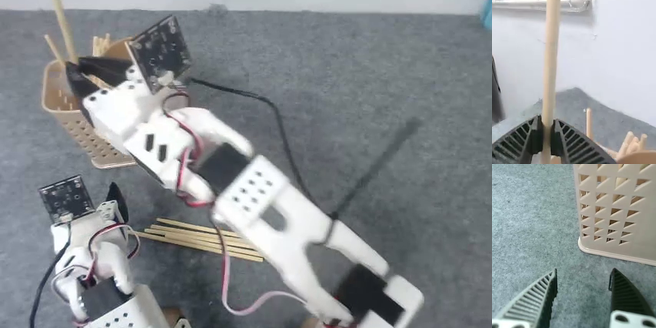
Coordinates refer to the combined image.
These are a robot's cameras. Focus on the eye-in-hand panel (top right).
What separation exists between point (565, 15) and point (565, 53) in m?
0.105

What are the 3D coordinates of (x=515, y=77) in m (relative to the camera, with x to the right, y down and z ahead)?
(-0.245, -0.017, 0.960)

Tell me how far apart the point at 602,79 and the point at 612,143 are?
161 mm

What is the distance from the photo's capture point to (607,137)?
497 millimetres

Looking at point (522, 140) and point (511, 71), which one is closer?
point (522, 140)

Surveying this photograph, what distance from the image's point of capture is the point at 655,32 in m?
0.430

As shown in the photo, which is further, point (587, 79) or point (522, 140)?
point (587, 79)

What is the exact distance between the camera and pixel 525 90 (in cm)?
92.0

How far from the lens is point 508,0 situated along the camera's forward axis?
29.84 inches

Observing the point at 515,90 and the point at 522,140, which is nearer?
the point at 522,140

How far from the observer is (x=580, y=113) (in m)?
0.573

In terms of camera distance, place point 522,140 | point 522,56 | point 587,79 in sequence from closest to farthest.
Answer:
point 522,140
point 587,79
point 522,56

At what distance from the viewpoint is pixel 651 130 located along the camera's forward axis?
500 millimetres

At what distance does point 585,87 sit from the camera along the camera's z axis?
632 mm

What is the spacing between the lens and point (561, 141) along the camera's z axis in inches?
4.17

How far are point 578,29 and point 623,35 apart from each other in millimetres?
135

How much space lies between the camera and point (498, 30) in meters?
0.924

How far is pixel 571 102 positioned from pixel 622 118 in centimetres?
14.2

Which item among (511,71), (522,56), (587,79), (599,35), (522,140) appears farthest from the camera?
(511,71)

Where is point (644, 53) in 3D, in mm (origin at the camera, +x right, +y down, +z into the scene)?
(138, -55, 462)

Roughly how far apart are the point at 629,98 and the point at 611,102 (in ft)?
0.185

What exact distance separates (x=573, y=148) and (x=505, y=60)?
0.924 m

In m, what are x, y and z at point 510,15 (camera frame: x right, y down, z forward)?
(-0.221, -0.232, 0.805)
